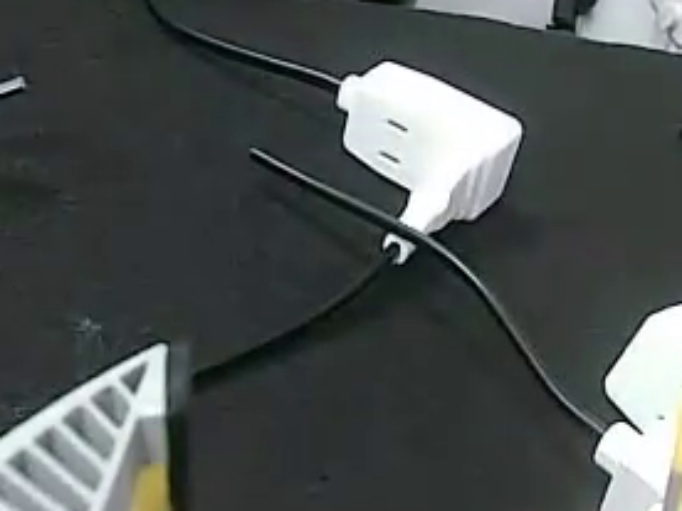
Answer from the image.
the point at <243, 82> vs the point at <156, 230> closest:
The point at <156, 230>
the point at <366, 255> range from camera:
30.8 centimeters
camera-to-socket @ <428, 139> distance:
32.1 centimeters
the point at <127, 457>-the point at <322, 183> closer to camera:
The point at <127, 457>
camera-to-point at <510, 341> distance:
29.6 centimeters
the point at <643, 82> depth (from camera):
42.6 centimeters
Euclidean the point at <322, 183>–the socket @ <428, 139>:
3.3 centimeters
